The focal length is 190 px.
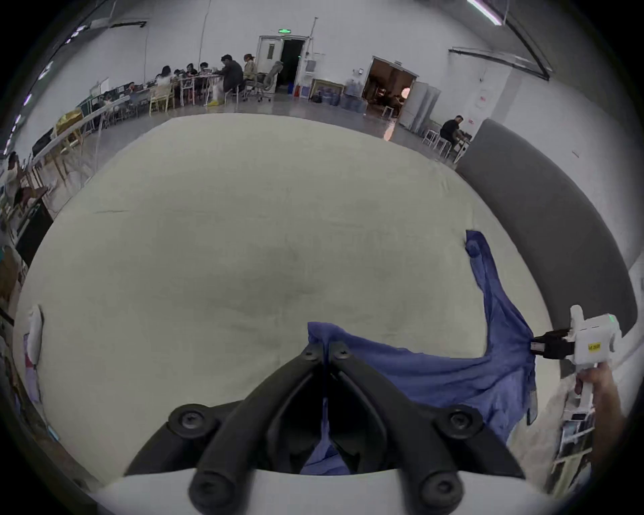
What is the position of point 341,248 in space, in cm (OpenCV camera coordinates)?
(3.5, -1.7, 34.8)

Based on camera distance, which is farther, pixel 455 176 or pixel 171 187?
pixel 455 176

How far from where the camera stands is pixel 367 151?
735 millimetres

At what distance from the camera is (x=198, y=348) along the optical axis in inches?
7.61

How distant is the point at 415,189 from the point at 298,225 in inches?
19.17

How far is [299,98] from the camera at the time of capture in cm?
442.4

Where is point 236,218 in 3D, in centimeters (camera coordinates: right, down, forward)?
(-16.4, -7.7, 33.7)

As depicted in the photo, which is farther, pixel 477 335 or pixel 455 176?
pixel 455 176

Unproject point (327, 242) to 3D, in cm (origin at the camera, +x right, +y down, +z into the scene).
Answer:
(0.9, -2.9, 35.0)

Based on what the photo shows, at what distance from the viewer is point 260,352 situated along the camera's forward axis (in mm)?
214

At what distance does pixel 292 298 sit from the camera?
0.270 m

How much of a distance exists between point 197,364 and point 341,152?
0.744 meters

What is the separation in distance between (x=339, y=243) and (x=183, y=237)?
28.9cm

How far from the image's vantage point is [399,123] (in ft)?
17.181

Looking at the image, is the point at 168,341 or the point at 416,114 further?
the point at 416,114

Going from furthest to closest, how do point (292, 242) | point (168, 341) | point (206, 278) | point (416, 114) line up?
1. point (416, 114)
2. point (292, 242)
3. point (206, 278)
4. point (168, 341)

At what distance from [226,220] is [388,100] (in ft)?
26.634

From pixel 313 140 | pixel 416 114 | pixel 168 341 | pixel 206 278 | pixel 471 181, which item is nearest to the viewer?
pixel 168 341

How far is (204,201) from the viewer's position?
34.5cm

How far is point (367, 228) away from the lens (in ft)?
1.317

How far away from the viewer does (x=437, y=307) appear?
31.7cm

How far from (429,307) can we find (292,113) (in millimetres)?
3955

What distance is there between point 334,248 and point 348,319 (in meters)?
0.131
